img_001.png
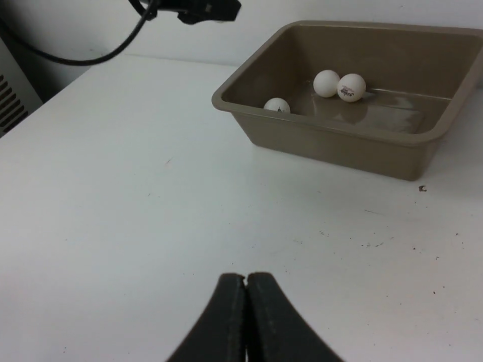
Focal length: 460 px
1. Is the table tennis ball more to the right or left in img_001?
Right.
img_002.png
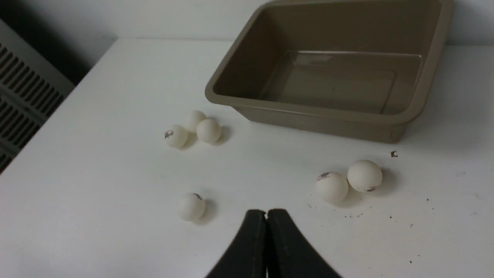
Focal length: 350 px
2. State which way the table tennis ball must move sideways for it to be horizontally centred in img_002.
Left.
